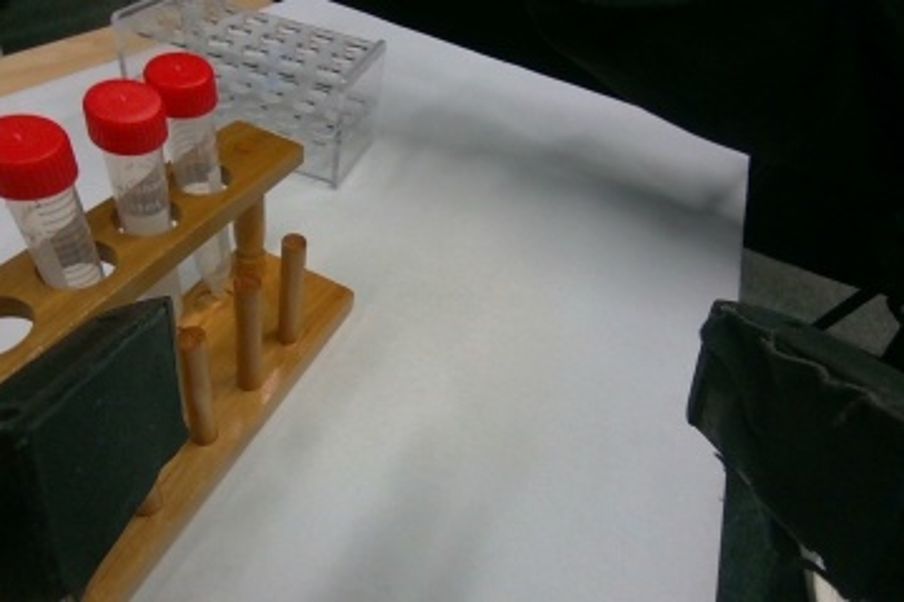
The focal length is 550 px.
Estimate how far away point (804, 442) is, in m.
0.068
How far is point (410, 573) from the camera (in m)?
0.198
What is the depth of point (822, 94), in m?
0.310
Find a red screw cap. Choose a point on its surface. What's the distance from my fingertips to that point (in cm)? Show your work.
Where the fingertips would meet: pixel (434, 333), depth ≈ 11.2 cm
Red screw cap: pixel (179, 71), depth ≈ 16.5 cm
Forward = object depth - fingertip depth = 16.5 - 11.2 = 5.3 cm
Right of the fingertips ≈ -7.2 cm
Down from the fingertips ≈ -7.7 cm
Total distance = sqrt(forward^2 + right^2 + down^2) = sqrt(5.3^2 + (-7.2)^2 + (-7.7)^2) = 11.8 cm
